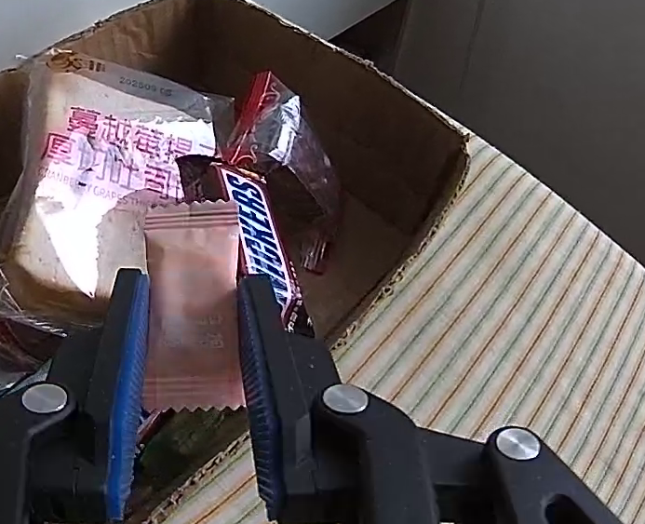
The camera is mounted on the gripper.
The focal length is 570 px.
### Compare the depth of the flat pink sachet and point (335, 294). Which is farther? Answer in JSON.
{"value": "point (335, 294)"}

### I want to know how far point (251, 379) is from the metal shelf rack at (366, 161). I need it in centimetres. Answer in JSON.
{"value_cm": null}

